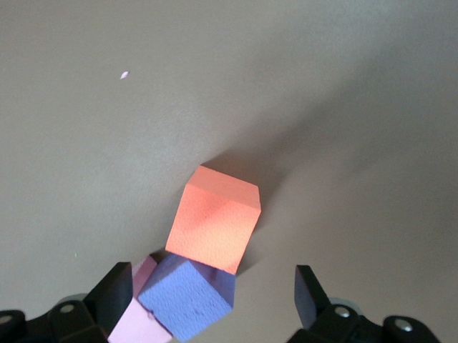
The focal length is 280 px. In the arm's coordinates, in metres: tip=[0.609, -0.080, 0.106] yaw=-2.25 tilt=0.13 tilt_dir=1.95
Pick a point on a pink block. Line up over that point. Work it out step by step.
Pink block: at (137, 326)
Where the gripper would land: (222, 240)
Gap right in the image ≈ -0.077 m
Gap up in the image ≈ -0.084 m
Image right, in the arm's axes = (cos(yaw), sin(yaw)) = (cos(-2.25), sin(-2.25)) = (-0.628, -0.778)
Image up, in the arm's axes = (-sin(yaw), cos(yaw)) = (0.778, -0.628)
Move = gap right · image right + gap up · image up = -0.077 · (-0.628, -0.778) + (-0.084) · (0.778, -0.628) = (-0.017, 0.113) m
Goal = tip + move = (0.609, -0.080) + (-0.017, 0.113) = (0.592, 0.033) m
Length of the move = √((-0.017)² + 0.113²) = 0.114 m
Lined up before the move (within 0.02 m)? 0.114 ≥ 0.02, so no
